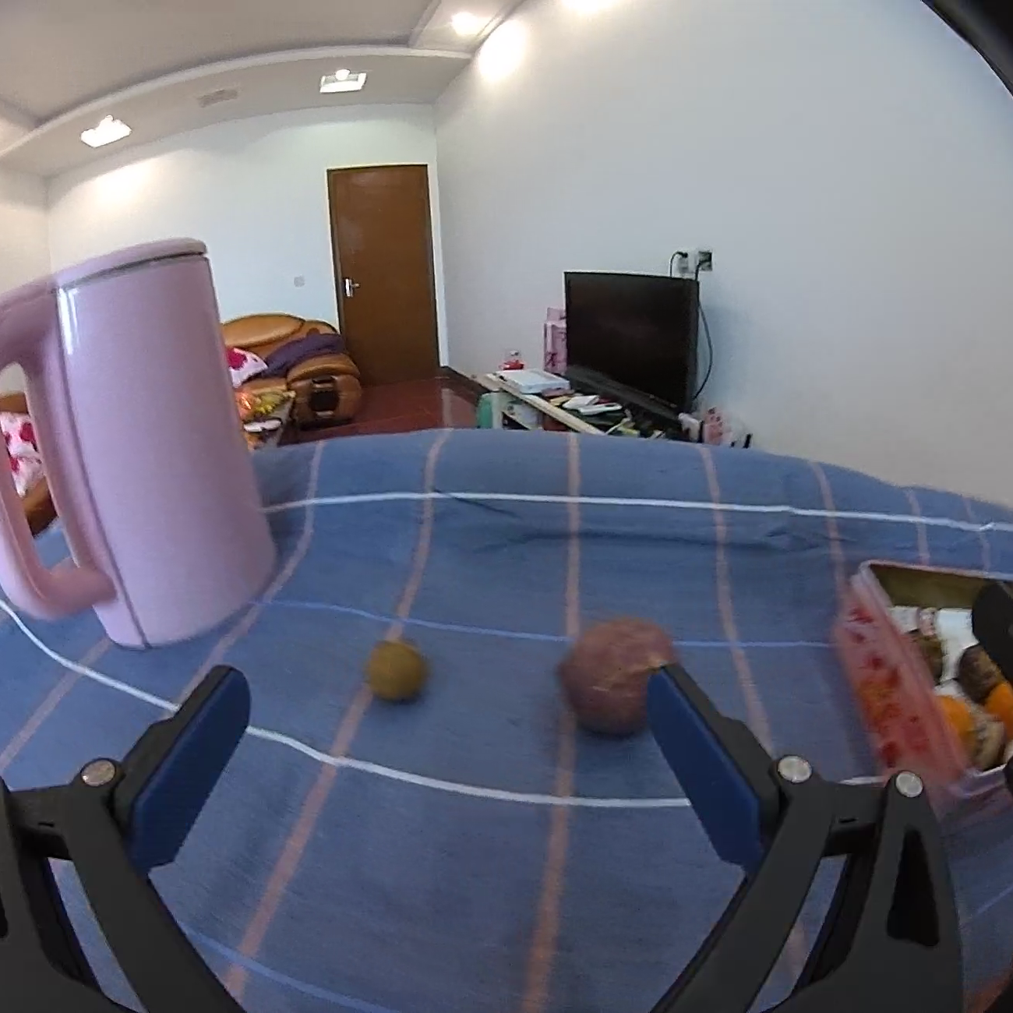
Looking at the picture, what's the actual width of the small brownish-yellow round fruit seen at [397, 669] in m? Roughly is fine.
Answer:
A grasp on the small brownish-yellow round fruit seen at [397, 669] requires a jaw opening of about 0.03 meters.
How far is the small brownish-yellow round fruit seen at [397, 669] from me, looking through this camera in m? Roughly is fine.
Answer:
The estimated depth of the small brownish-yellow round fruit seen at [397, 669] from the camera is 0.20 meters.
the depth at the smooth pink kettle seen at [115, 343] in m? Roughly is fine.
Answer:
Measured from the camera, the smooth pink kettle seen at [115, 343] is 0.17 meters away.
